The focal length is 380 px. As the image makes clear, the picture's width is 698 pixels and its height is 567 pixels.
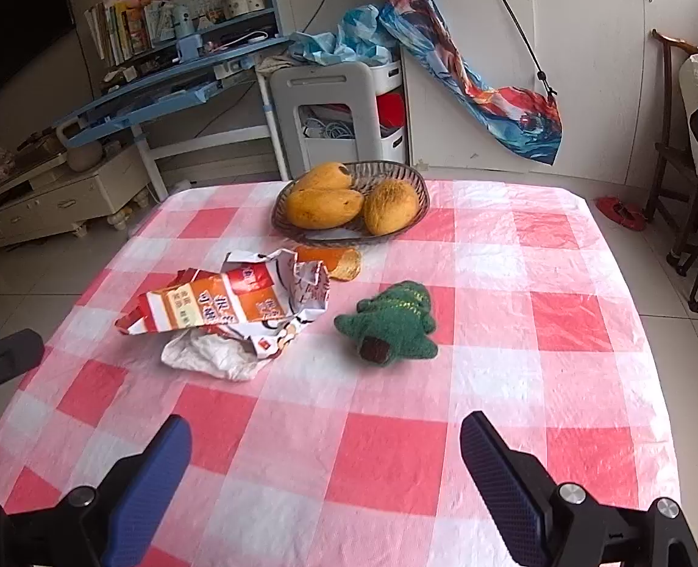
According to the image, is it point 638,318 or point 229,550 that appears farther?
point 638,318

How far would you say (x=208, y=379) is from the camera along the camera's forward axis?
0.229m

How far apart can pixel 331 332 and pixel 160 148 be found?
4.625 ft

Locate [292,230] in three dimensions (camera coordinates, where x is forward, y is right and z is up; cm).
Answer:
(34.0, -5.1, 4.9)

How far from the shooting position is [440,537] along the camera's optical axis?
5.50 inches

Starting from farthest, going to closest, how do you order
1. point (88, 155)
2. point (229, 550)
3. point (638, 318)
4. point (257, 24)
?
point (88, 155)
point (257, 24)
point (638, 318)
point (229, 550)

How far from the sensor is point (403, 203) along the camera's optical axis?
0.309 metres

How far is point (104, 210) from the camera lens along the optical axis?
1.301 meters

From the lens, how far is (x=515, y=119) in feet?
3.084

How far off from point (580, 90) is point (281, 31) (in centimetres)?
96.4

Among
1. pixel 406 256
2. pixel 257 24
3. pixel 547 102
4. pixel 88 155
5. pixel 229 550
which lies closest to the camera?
pixel 229 550

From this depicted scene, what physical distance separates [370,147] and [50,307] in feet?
4.176

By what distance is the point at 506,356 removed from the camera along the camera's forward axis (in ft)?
0.700

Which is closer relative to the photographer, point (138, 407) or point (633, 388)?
point (633, 388)

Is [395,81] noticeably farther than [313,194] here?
Yes

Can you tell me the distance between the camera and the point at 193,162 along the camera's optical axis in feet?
4.958

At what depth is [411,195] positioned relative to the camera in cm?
31.4

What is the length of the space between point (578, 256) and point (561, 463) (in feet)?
0.602

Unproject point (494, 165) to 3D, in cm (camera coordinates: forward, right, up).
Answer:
(112.2, 47.4, 39.0)

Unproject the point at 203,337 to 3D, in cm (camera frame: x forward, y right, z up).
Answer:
(22.7, -9.3, -3.4)

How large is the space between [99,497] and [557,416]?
0.210 metres

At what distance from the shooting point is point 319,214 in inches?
12.47

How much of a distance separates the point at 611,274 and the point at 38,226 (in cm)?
216.8
